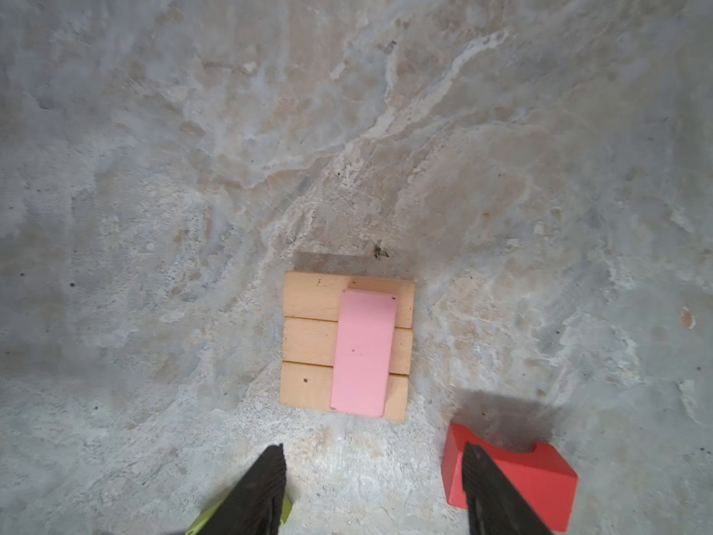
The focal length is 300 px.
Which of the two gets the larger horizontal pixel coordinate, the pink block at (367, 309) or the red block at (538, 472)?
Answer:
the red block
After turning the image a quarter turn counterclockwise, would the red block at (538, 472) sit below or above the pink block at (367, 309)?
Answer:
above
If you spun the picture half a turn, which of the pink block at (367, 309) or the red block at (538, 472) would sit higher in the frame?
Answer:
the red block
